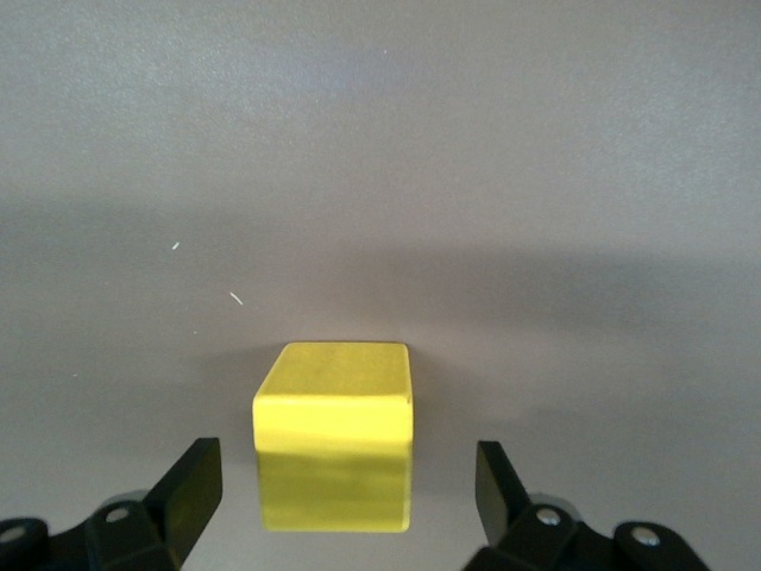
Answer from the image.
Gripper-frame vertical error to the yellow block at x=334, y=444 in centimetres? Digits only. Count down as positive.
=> -1.4
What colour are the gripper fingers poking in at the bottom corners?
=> The gripper fingers are black.
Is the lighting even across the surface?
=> No, soft shadows make bands across the surface, with some parts brighter than others.
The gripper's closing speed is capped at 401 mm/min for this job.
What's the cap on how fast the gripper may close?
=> 401 mm/min
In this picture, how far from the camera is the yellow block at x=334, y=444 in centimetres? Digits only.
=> 14.2
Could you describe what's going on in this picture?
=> A yellow block with rounded edges sits on a plain grey surface, between two black gripper fingers that reach in from the lower corners. A few tiny pale specks are scattered on the surface, and soft shadows fall across it. Nothing else is on the surface.
